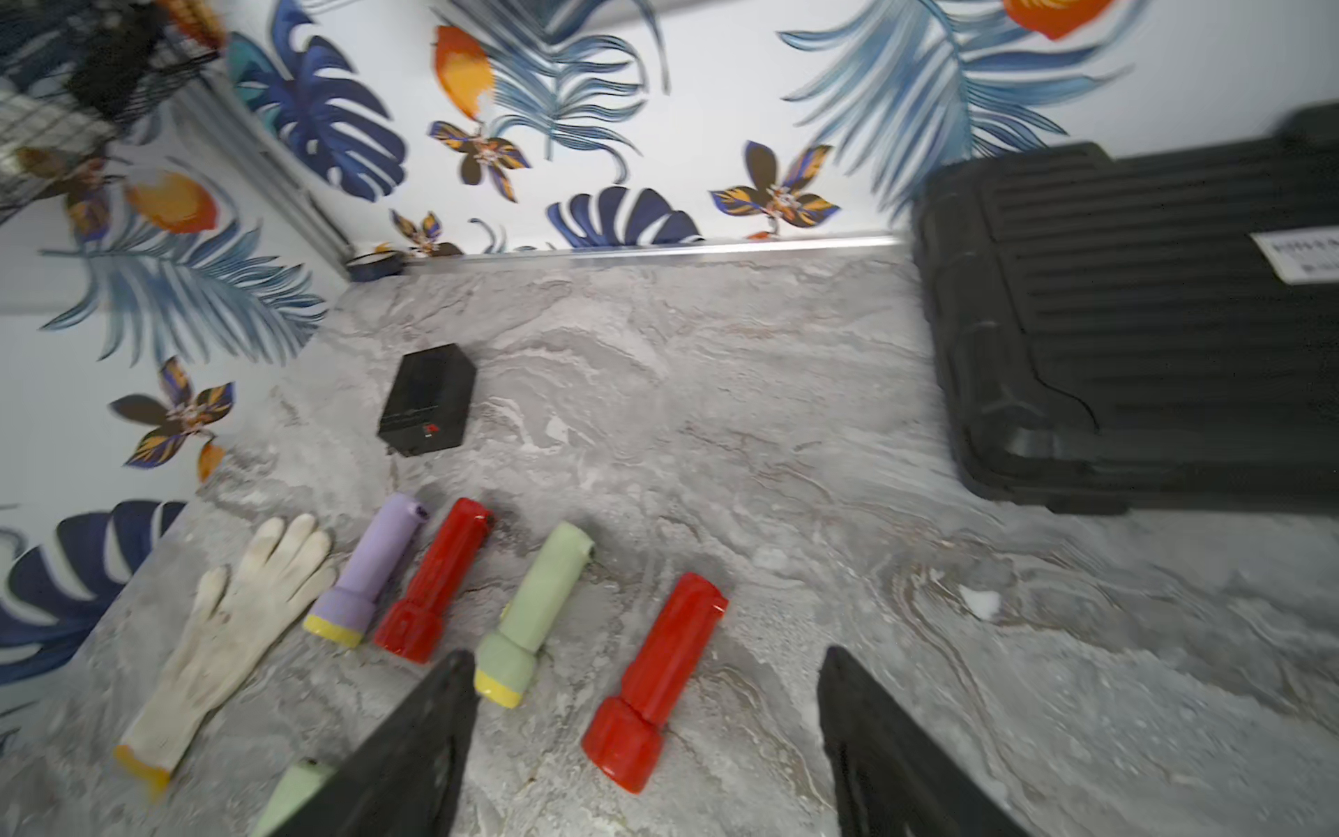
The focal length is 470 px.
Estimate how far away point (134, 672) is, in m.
0.452
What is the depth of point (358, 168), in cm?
64.9
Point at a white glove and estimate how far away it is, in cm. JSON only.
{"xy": [234, 629], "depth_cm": 43.8}
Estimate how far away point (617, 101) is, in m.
0.483
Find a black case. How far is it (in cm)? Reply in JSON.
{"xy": [1137, 367], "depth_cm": 27.1}
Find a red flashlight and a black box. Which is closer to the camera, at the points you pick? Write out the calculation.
Red flashlight: at (621, 742), depth ≈ 27.7 cm
Black box: at (425, 413), depth ≈ 46.4 cm
Depths: 27.7 < 46.4
Closer to the camera: red flashlight
